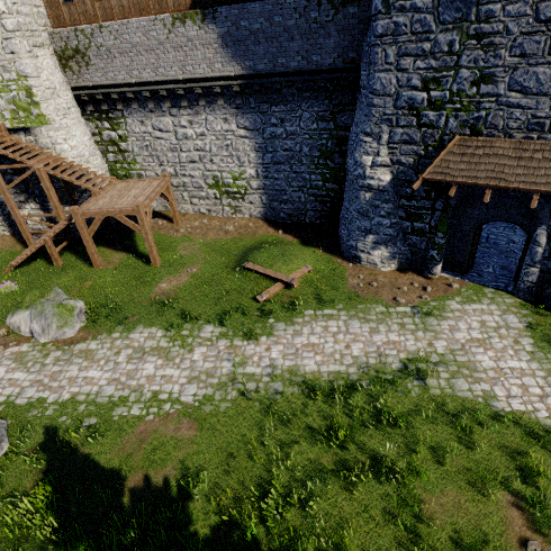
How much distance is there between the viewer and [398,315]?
44.7 ft

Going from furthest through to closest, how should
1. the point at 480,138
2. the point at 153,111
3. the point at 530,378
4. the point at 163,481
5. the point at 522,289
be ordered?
the point at 153,111 → the point at 522,289 → the point at 480,138 → the point at 530,378 → the point at 163,481

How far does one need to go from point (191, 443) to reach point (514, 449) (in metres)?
8.40

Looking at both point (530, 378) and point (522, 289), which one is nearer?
point (530, 378)

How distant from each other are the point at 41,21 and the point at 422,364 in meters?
22.9

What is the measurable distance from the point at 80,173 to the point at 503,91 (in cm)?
1831

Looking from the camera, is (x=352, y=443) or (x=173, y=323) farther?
(x=173, y=323)

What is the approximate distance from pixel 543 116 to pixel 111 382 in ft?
52.9

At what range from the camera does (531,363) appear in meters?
11.3

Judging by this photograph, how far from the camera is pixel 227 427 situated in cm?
1051

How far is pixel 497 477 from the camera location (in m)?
8.81

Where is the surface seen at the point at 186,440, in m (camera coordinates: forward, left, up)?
(10.31, 2.51, -4.59)

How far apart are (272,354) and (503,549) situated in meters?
7.45

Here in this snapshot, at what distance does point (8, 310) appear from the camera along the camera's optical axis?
16046 mm

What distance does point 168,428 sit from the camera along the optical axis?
10658mm

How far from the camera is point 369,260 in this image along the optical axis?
1619 cm

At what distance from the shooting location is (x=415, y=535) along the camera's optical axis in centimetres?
803

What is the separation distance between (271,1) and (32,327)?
52.6 feet

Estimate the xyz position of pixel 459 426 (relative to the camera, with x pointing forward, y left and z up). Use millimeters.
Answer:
(9706, -4853, -3969)

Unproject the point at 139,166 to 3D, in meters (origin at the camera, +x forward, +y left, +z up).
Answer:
(20.93, 7.99, 6.43)

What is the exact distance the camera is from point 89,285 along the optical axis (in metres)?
17.1

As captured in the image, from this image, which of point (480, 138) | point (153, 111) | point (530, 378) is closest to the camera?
point (530, 378)

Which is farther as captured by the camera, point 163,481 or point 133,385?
point 133,385
